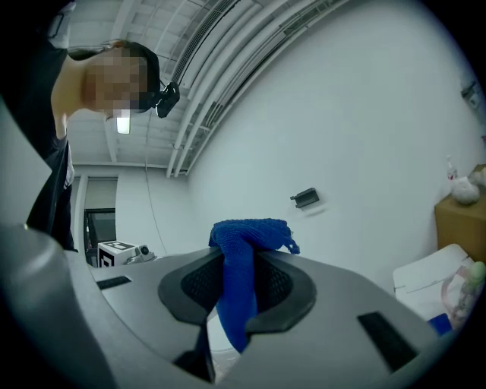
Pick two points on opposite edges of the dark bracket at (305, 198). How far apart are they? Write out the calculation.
Physical size ≈ 16.8 cm
Opposite edges: (295, 203), (317, 193)
Size in pixels = √((317 − 295)² + (203 − 193)²) = 24 px
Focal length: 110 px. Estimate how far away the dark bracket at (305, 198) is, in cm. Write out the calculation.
Distance = focal length × physical size / size in pixels = 110 × 16.8 / 24 = 77.0 cm
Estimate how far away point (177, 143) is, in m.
1.677
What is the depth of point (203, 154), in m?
2.040
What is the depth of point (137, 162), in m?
1.957
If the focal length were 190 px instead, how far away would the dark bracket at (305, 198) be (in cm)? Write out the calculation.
Distance = focal length × physical size / size in pixels = 190 × 16.8 / 24 = 133.0 cm
